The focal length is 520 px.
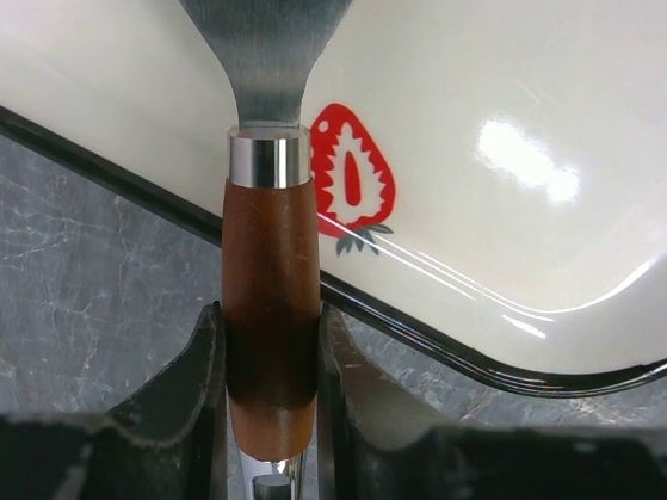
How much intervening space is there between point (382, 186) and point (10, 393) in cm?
21.8

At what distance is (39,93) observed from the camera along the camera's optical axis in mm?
145

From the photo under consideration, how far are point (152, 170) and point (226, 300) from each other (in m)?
0.05

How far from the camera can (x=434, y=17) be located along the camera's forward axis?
0.406 feet

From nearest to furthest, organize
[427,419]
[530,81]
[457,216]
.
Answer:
[427,419]
[530,81]
[457,216]

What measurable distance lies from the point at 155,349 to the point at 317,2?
0.15 m

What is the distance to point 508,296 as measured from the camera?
0.16 meters

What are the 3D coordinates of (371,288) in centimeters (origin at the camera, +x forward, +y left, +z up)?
(16.2, -1.1, -1.2)

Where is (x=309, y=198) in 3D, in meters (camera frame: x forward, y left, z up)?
(0.122, 0.006, 0.012)

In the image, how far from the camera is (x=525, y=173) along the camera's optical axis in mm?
142

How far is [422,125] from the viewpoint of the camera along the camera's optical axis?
138 millimetres

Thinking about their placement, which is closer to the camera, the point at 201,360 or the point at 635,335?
the point at 201,360

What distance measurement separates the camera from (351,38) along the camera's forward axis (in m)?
0.13

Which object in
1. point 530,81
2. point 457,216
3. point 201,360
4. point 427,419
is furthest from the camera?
point 457,216

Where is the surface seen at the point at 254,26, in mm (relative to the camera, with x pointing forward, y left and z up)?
(108, 17, 47)

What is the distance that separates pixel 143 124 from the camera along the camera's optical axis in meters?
0.15

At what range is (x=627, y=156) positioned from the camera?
0.14m

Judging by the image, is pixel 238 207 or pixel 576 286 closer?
pixel 238 207

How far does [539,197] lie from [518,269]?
2.4 cm

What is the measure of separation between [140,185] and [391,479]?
12.3 centimetres

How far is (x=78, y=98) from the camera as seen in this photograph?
0.481 feet

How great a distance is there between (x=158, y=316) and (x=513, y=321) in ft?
0.42

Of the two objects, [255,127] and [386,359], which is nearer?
[255,127]
